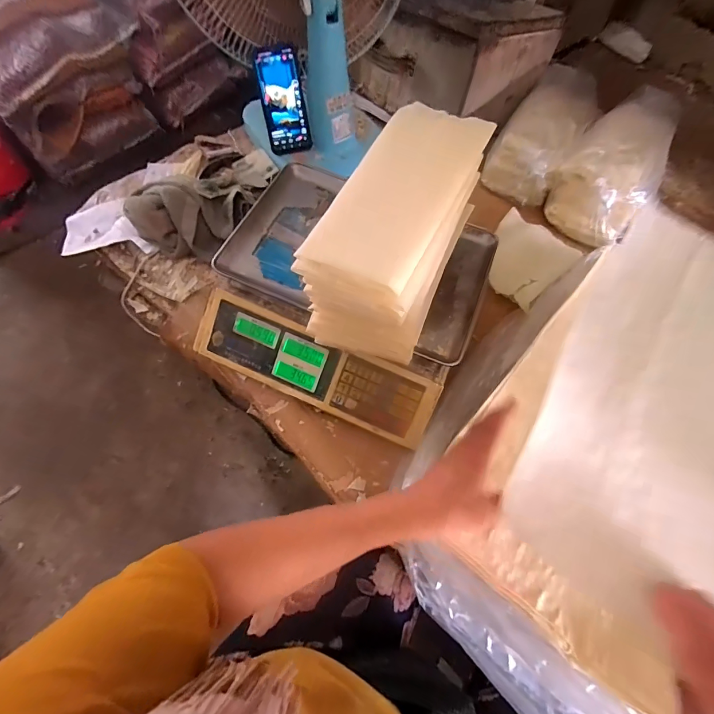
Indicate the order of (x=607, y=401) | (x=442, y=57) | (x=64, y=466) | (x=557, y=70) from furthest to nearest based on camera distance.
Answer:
(x=64, y=466)
(x=557, y=70)
(x=442, y=57)
(x=607, y=401)

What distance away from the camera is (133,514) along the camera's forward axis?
35.87 inches

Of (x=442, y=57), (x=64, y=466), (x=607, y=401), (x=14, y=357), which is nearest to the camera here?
(x=607, y=401)

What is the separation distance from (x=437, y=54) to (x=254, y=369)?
66.7 cm

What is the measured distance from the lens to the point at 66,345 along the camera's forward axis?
1.08 meters

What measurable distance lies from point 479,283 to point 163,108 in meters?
1.46

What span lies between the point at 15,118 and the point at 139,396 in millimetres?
883

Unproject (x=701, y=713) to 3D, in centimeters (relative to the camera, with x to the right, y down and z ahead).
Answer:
(18.4, 19.0, 20.4)

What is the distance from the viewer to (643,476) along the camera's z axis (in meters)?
0.31

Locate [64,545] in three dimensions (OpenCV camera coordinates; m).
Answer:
(-0.660, 0.424, 0.863)

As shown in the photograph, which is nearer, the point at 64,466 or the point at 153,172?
the point at 153,172

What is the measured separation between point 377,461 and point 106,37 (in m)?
1.50

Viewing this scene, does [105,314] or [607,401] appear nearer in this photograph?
[607,401]

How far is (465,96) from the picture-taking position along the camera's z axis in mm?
704

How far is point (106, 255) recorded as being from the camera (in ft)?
2.19

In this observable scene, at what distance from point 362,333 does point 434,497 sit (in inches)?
7.32

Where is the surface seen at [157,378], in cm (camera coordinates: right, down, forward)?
(-55.2, 5.9, 105.8)

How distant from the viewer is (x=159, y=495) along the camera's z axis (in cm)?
93.5

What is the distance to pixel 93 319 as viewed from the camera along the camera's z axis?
1118 mm

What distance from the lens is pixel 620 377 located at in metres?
0.35

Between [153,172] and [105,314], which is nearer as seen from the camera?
[153,172]

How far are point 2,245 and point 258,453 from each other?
45.82 inches

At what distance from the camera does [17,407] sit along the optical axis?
3.246 ft
